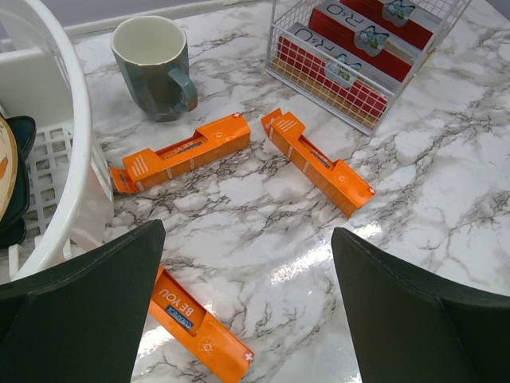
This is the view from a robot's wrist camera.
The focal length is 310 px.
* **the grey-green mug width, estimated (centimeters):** 7.9
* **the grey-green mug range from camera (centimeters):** 36.9
